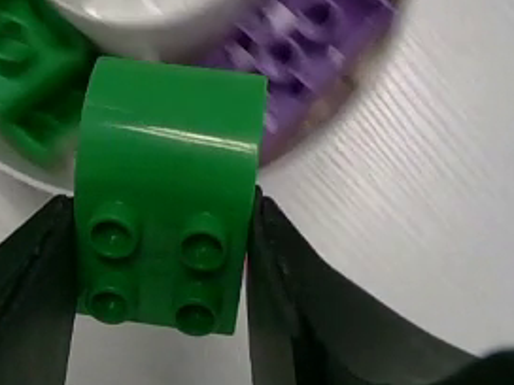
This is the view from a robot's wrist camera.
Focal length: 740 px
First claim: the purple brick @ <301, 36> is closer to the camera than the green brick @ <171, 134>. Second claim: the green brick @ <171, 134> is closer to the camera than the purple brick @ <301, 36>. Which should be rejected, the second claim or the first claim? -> the first claim
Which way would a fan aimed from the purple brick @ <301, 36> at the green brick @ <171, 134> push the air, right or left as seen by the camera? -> left
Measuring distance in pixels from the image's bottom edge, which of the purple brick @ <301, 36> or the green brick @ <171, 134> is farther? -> the purple brick
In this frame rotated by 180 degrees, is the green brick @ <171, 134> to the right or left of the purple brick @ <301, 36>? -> right
